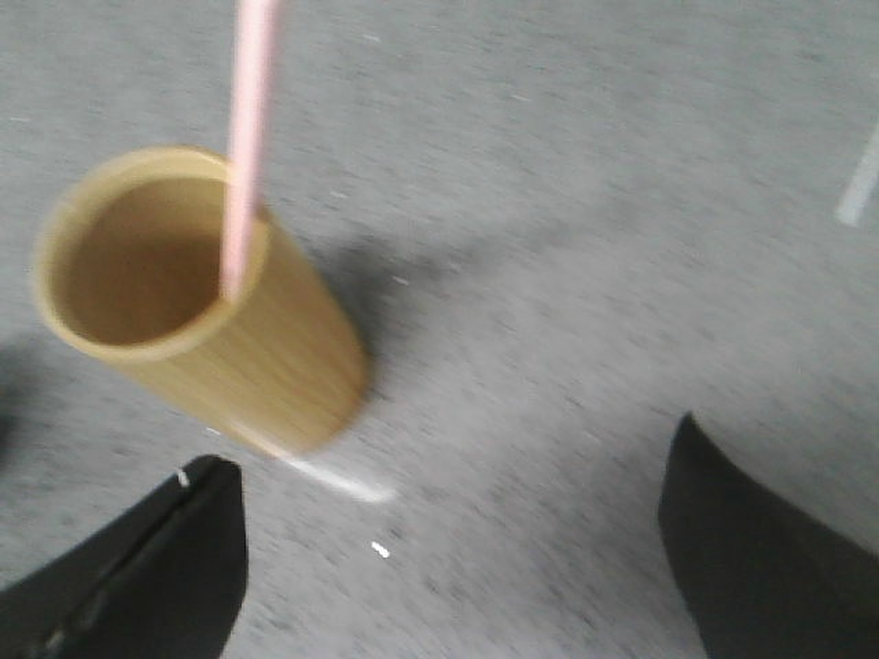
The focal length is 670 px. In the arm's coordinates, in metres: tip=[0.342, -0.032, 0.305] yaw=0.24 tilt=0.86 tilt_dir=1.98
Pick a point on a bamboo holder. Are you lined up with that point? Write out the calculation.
Bamboo holder: at (192, 295)
Spot straight below the gripper: (545, 602)
Error right in the image ≈ -0.135 m
Error up in the image ≈ 0.122 m
Image right, in the arm's axes = (cos(yaw), sin(yaw)) = (cos(0.24), sin(0.24)) = (0.971, 0.238)
Image up, in the arm's axes = (-sin(yaw), cos(yaw)) = (-0.238, 0.971)
Move = error right · image right + error up · image up = -0.135 · (0.971, 0.238) + 0.122 · (-0.238, 0.971) = (-0.160, 0.086) m
Target = tip + move = (0.342, -0.032) + (-0.160, 0.086) = (0.182, 0.054) m
Distance to move = √((-0.160)² + 0.086²) = 0.182 m
Lined up (within 0.02 m)? 0.182 ≥ 0.02, so no
